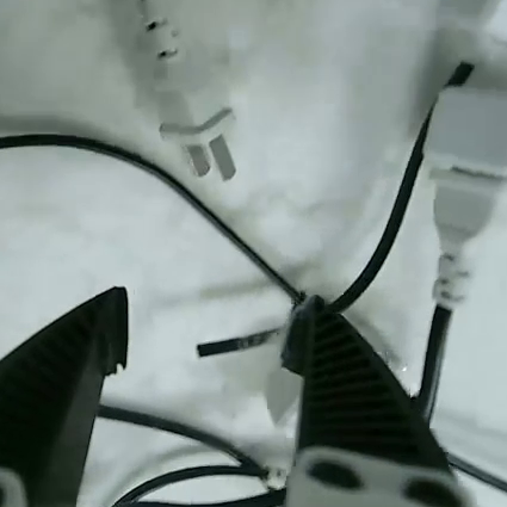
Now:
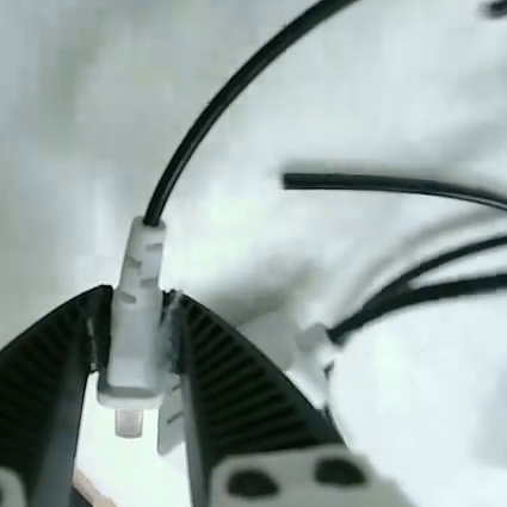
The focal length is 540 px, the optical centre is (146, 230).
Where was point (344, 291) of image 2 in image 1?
[105, 491]
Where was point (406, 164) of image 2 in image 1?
[157, 408]
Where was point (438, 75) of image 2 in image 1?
[182, 356]
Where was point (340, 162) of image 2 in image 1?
[113, 400]
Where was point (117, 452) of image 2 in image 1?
out of view
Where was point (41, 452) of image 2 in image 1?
on the gripper
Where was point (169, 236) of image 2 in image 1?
out of view
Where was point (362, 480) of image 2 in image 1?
on the gripper
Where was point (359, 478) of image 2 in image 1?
on the gripper
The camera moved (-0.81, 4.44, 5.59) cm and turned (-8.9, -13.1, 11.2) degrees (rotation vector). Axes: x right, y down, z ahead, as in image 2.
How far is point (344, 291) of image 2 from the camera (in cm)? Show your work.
Match in image 1: (105, 491)
Lens distortion: small
With the camera's turn undone = (105, 491) rotated by (8.9, 13.1, -11.2) degrees = (269, 389)
Parallax in y = 389 − 291 = 98 px
Pixels from centre = 389 − 230 = 159 px
Depth = (focal length × move down − pixels from centre × move ahead) / parallax = (540 × 4.44 − 159 × 5.59) / 98 = (2397.6 − 888.81) / 98 = 1508.79 / 98 = 15.4 cm
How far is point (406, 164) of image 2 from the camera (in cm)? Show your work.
Match in image 1: (157, 408)
Lens distortion: small
With the camera's turn undone = (157, 408) rotated by (8.9, 13.1, -11.2) degrees = (307, 306)
Parallax in y = 306 − 164 = 142 px
Pixels from centre = 306 − 230 = 76 px
Depth = (focal length × move down − pixels from centre × move ahead) / parallax = (540 × 4.44 − 76 × 5.59) / 142 = (2397.6 − 424.84) / 142 = 1972.76 / 142 = 13.9 cm
